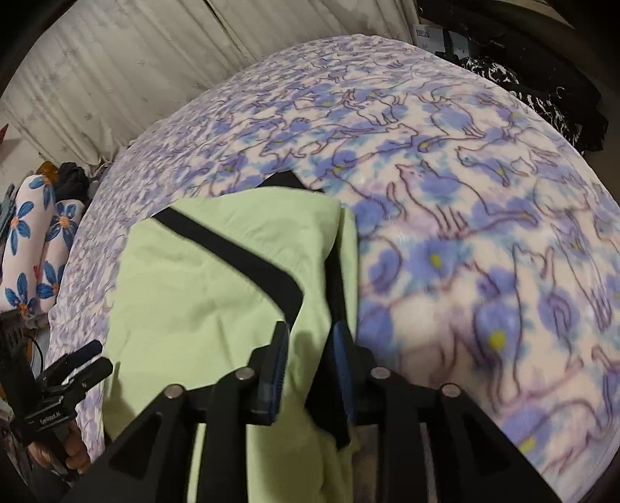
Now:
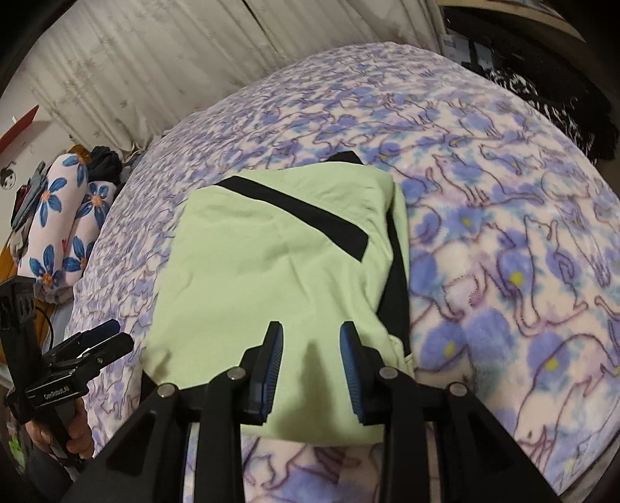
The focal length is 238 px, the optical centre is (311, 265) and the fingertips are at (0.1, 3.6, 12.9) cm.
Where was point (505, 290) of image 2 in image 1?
[481, 358]
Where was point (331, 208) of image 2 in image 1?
[262, 251]
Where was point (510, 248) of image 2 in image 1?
[492, 297]
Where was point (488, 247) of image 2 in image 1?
[463, 297]
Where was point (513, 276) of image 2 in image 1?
[493, 338]
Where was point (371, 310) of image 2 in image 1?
[300, 395]
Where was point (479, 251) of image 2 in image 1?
[451, 304]
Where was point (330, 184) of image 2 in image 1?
[262, 219]
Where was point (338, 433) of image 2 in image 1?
out of view
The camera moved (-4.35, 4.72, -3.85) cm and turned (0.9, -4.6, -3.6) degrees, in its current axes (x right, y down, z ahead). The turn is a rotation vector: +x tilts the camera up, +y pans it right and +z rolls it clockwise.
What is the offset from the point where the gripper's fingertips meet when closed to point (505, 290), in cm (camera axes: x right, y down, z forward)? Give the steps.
In image 1: (481, 358)
Lens distortion: too large to triangulate
Depth by eye ≈ 14.1 cm
Right of the camera ≈ 15.5 cm
Down from the camera ≈ 2.0 cm
Offset = (right, down, depth) - fingertips = (15.5, 2.0, 14.1) - (0.1, 3.6, 12.9) = (15.4, -1.6, 1.2) cm
Is that point where the fingertips would close? no
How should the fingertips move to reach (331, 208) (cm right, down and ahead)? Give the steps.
In image 1: (262, 251)
Lens distortion: small
Without the rotation = (262, 251) rotated by (-0.9, 4.6, 3.6) degrees = (282, 252)
Parallax in x = 282 - 331 = -49 px
Pixels from centre = 282 - 311 = -29 px
Depth = (focal length × move right - pixels from centre × move ahead) / parallax = (238 × (-4.35) - (-29) × (-3.85)) / (-49) = (-1035.3 - 111.65) / (-49) = -1146.95 / (-49) = 23.4 cm
Right of the camera ≈ 2.1 cm
Down from the camera ≈ -5.8 cm
Offset = (right, down, depth) - fingertips = (2.1, -5.8, 23.4) - (0.1, 3.6, 12.9) = (2.0, -9.4, 10.5) cm
Is that point where the fingertips would close? no
